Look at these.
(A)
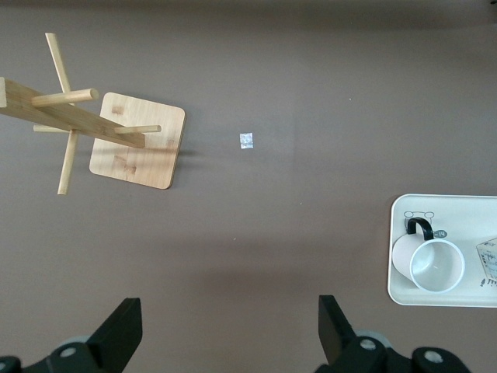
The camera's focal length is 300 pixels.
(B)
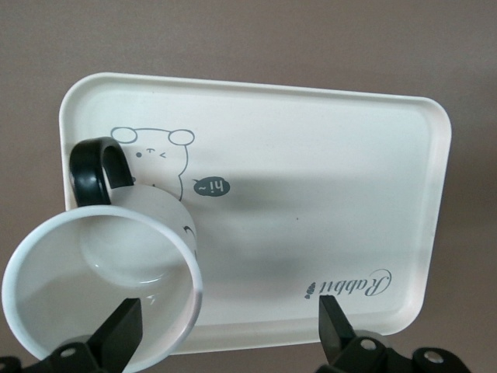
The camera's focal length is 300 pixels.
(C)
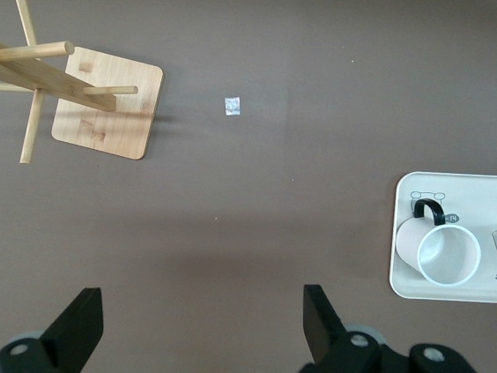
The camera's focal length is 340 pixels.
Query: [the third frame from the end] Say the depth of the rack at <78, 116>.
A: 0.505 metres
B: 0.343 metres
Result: B: 0.343 metres
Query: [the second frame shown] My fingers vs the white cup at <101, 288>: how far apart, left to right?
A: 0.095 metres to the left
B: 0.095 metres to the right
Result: A: 0.095 metres to the left
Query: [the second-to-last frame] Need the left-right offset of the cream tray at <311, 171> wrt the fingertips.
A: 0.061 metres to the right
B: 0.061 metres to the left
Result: A: 0.061 metres to the right
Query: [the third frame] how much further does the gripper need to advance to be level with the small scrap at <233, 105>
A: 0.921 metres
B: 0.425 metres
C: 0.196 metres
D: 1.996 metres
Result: B: 0.425 metres
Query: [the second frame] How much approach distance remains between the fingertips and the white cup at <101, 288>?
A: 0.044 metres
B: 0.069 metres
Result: A: 0.044 metres
